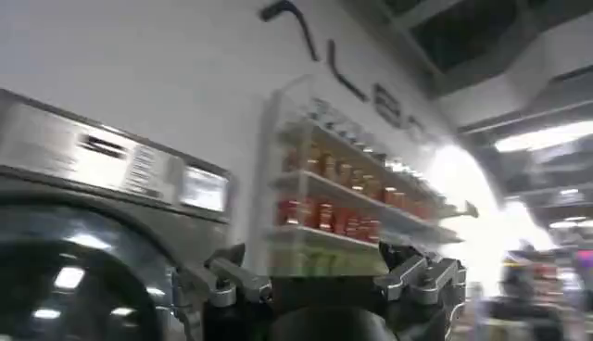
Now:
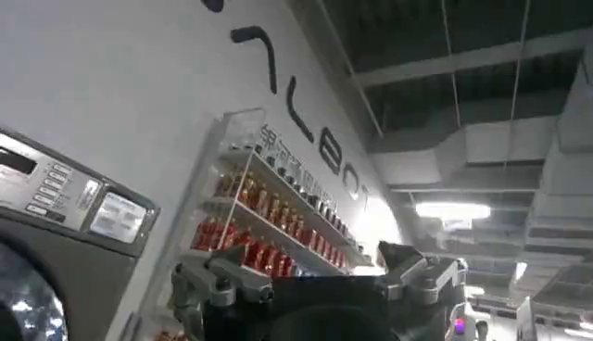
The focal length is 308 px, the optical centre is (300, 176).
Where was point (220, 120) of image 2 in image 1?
[271, 101]
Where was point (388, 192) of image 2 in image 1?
[461, 135]
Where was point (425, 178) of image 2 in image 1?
[502, 109]
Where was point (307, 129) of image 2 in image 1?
[358, 90]
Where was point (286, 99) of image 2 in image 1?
[330, 64]
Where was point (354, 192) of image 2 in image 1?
[422, 143]
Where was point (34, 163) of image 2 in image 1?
[123, 148]
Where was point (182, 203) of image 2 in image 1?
[257, 186]
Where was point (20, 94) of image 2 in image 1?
[101, 118]
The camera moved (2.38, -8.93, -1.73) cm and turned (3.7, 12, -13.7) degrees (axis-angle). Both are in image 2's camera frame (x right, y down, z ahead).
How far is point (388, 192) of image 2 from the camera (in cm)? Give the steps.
Match in image 1: (461, 135)
Lens distortion: small
With the camera's turn undone = (461, 135) rotated by (-3.7, -12, 13.7) degrees = (388, 186)
Shift in y = 186 - 192 = -6 px, too small to triangulate
Depth ≈ 562.3 cm
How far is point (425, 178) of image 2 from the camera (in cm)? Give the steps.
Match in image 1: (502, 109)
Lens distortion: small
With the camera's turn undone = (502, 109) rotated by (-3.7, -12, 13.7) degrees = (426, 172)
Shift in y = 172 - 178 = -6 px, too small to triangulate
Depth ≈ 498.6 cm
